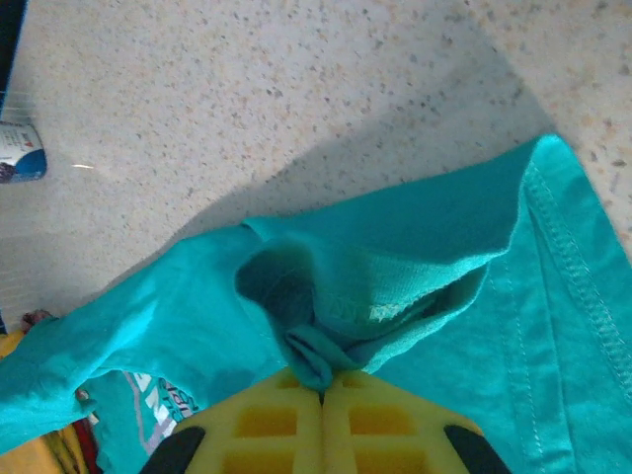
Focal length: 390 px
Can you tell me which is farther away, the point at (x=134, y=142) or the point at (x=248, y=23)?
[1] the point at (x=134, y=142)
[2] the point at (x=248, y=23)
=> [1]
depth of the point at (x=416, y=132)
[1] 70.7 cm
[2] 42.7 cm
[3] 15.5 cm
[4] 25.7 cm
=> [3]
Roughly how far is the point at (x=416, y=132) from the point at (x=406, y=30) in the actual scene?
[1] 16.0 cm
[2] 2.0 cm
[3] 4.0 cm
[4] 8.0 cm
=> [3]
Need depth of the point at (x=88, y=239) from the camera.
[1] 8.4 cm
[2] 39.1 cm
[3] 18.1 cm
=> [2]
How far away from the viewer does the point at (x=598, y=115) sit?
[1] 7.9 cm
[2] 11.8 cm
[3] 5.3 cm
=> [2]
